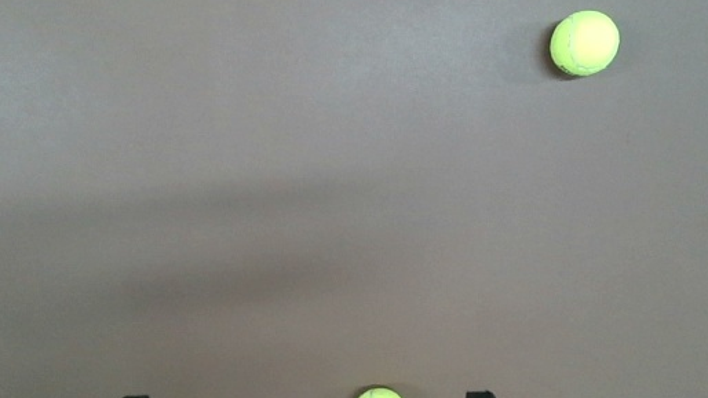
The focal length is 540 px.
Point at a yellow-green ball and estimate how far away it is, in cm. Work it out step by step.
Location: (584, 40)
Edges: (584, 11), (584, 75)
Apparent size = 75 − 11 = 64 px
Real size ≈ 6.3 cm
Depth = focal length × real size ÷ apparent size = 540 × 6.3 ÷ 64 = 53.2 cm
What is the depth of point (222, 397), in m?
0.688
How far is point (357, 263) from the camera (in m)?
0.648
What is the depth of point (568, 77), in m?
0.597
